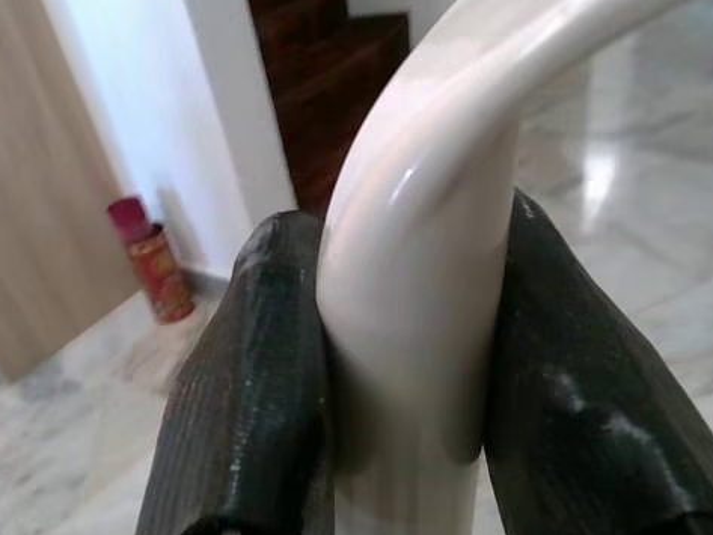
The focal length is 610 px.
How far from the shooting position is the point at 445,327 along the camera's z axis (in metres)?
0.062

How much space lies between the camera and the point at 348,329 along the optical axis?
64mm

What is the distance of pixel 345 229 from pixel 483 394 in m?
0.025

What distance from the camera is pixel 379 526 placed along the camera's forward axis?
3.26 inches

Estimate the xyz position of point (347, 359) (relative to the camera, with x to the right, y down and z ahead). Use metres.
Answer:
(-0.001, 0.010, 0.066)

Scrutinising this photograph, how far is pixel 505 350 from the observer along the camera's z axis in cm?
6.4

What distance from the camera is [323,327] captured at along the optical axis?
6.6cm

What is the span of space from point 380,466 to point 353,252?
29mm

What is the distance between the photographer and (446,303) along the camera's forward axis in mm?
61

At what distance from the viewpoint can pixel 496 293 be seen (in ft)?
0.213

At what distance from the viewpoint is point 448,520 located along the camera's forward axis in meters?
0.086

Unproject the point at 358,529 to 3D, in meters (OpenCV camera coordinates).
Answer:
(0.000, 0.035, 0.084)

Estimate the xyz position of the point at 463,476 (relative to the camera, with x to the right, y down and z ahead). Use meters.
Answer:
(0.014, 0.027, 0.081)

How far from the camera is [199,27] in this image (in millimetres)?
990
